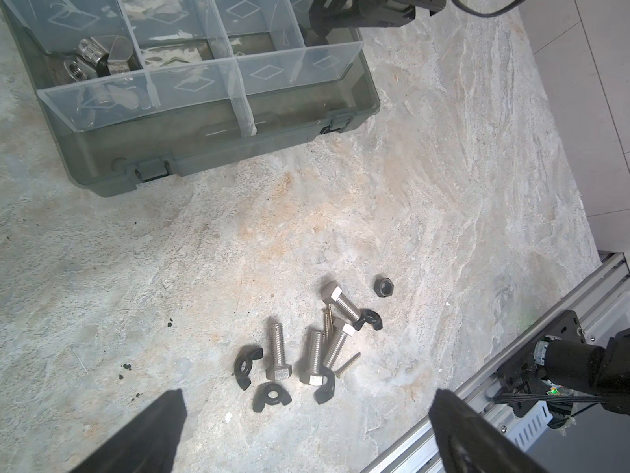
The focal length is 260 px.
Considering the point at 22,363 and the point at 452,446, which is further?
the point at 22,363

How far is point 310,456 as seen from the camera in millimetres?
272

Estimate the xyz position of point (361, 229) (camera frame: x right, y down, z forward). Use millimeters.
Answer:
(57, -7, 335)

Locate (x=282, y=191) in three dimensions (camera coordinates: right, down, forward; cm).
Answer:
(-3.8, -4.6, 30.2)

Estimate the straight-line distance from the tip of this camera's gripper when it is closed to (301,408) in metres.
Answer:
0.22

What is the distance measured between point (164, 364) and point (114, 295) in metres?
0.07

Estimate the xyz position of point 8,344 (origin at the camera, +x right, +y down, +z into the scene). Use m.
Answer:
(-0.244, 0.080, 0.198)

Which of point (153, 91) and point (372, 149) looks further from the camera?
point (372, 149)

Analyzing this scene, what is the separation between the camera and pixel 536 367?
1.312 feet

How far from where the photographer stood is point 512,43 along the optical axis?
20.10 inches

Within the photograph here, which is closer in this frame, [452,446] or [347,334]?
[452,446]

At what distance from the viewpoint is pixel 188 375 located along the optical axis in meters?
0.24

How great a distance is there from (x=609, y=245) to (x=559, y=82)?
32.7 cm

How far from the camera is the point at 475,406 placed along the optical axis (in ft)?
1.19

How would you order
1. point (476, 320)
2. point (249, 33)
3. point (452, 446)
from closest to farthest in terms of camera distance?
point (452, 446) < point (249, 33) < point (476, 320)

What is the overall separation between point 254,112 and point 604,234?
2.396ft

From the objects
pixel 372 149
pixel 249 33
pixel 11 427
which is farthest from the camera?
pixel 372 149

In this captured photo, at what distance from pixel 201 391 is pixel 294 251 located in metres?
0.16

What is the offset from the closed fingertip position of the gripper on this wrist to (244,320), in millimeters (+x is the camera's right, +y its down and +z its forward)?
(-70, 26, 177)

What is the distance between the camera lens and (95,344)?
218mm

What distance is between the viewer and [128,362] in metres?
0.23

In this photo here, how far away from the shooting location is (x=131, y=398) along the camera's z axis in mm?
222

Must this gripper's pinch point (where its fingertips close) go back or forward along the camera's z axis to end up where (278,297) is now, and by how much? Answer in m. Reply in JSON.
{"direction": "forward", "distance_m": 0.193}

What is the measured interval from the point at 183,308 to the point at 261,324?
0.256 ft

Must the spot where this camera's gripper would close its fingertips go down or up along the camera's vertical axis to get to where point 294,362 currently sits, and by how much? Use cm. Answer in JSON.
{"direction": "down", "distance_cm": 7.3}

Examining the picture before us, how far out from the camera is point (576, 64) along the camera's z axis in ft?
1.73

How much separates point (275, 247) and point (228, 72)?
16.2 cm
